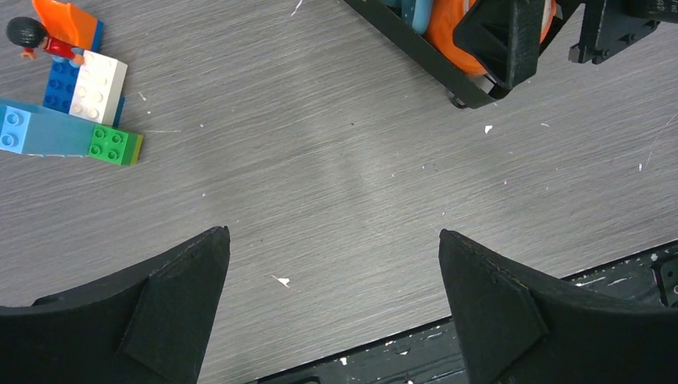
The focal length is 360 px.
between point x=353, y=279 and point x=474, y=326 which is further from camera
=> Point x=353, y=279.
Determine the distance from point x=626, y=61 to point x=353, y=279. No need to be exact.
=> Approximately 389 millimetres.
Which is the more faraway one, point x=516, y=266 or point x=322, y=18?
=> Point x=322, y=18.
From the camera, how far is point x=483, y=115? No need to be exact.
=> Approximately 389 millimetres.
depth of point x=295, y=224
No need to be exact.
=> Approximately 390 millimetres.
